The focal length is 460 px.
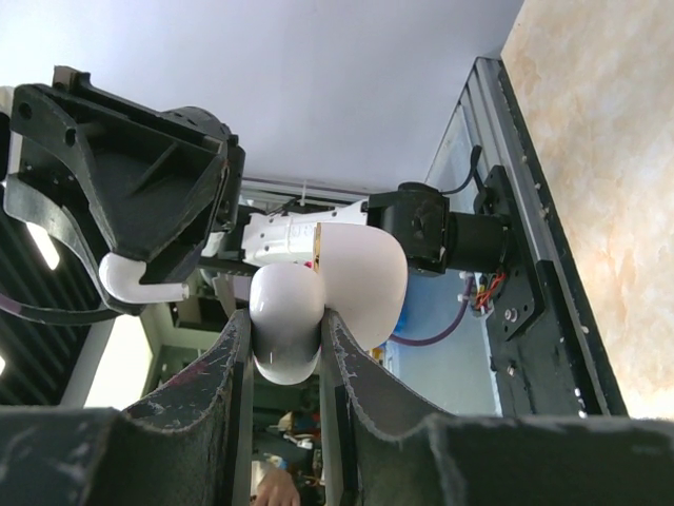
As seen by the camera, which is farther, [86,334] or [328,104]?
[86,334]

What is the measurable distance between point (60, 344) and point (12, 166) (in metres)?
4.123

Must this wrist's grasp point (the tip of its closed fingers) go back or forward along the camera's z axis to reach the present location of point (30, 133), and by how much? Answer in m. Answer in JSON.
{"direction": "forward", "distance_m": 0.051}

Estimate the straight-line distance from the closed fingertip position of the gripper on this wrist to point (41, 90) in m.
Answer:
0.163

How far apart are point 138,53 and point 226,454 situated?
729 millimetres

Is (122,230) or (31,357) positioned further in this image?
(31,357)

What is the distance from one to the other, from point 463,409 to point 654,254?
318 mm

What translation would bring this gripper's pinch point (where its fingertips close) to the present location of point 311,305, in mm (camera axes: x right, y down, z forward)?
(7, -7, -17)

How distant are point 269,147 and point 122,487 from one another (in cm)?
79.2

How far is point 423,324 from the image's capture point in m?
0.752

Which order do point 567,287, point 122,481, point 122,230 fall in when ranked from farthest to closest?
1. point 567,287
2. point 122,230
3. point 122,481

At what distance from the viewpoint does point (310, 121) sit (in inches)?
29.76

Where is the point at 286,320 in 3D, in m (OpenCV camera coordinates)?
(-0.014, 0.019, 0.128)

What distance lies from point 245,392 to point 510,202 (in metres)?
0.453

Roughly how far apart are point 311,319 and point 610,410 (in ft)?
0.988

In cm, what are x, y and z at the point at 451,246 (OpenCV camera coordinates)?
(11.5, -0.7, 47.5)

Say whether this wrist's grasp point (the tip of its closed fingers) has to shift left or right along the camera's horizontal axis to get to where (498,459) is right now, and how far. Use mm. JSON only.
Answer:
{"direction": "right", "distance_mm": 27}

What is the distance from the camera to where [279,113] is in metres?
0.745

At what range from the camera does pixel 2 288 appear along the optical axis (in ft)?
9.142

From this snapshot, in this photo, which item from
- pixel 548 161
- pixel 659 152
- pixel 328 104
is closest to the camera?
pixel 659 152

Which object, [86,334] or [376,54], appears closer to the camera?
[376,54]

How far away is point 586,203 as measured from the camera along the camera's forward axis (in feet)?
1.265

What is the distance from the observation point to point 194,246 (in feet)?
0.704

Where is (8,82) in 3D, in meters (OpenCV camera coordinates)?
(-0.539, -0.280, 0.704)

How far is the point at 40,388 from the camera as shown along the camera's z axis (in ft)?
11.212

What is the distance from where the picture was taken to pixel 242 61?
0.675 metres

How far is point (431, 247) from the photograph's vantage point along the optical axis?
0.450 meters
